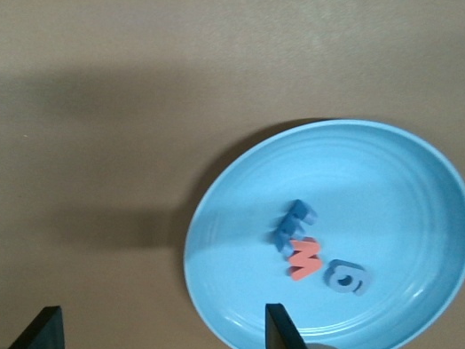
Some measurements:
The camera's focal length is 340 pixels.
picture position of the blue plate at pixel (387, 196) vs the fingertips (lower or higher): higher
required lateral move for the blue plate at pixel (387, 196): right
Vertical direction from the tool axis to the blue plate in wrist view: up
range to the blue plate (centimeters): 24.3
